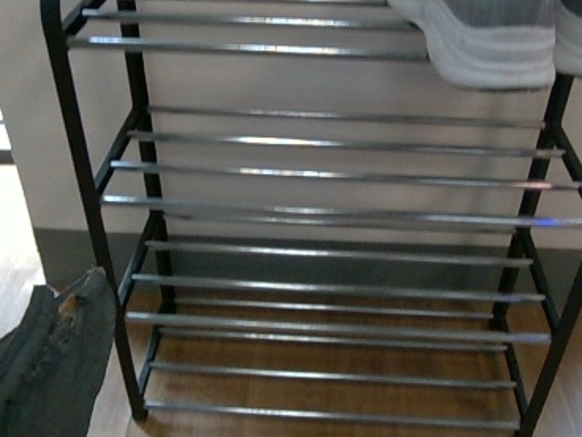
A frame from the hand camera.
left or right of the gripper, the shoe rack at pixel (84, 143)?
Pretty sure it's left.
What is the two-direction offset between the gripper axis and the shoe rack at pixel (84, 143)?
It's 0.168 m to the left and 0.147 m down.
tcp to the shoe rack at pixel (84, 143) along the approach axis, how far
Roughly 0.320 m ahead of the tips.
